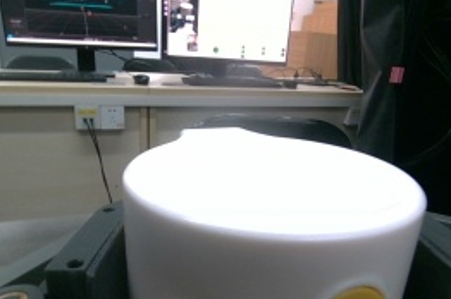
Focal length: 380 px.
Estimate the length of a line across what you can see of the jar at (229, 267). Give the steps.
Physical size ≈ 5.3 cm
Edge pixels: (128, 267), (408, 267)
Apparent size = 408 - 128 = 280 px
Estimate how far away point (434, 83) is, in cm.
136.2
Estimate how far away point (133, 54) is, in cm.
184.0
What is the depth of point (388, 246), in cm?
6.2
